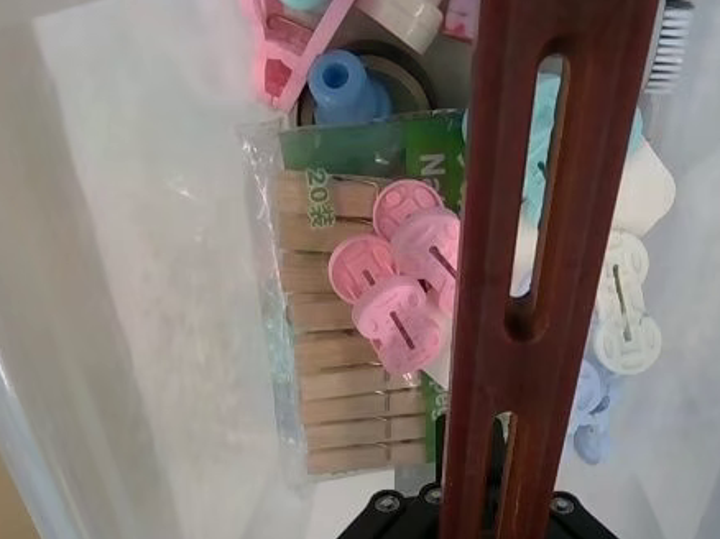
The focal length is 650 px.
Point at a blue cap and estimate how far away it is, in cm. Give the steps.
Pixel: (347, 96)
Endpoints: (340, 51), (355, 121)
Size in the image = √((355 - 340)² + (121 - 51)²) = 72 px
Physical size ≈ 2.2 cm
Distance from the camera = focal length × physical size / size in the image = 650 × 2.2 / 72 = 19.9 cm
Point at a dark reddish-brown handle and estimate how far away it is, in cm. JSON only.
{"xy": [587, 13], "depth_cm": 7.5}
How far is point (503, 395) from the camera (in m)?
0.106
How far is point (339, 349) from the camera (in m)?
0.256
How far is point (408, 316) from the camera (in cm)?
23.1
